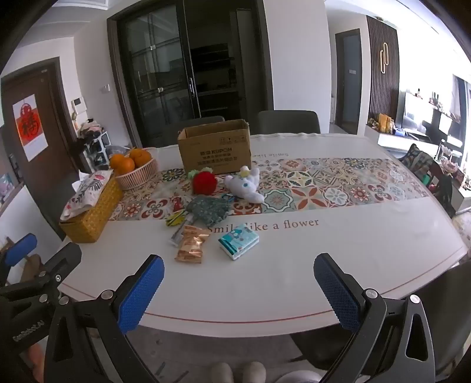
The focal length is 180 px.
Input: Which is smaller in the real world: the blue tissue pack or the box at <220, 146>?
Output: blue tissue pack
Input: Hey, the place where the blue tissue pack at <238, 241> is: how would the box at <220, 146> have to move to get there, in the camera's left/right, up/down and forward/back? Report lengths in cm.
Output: right 5.8 / down 25.8 / back 19.0
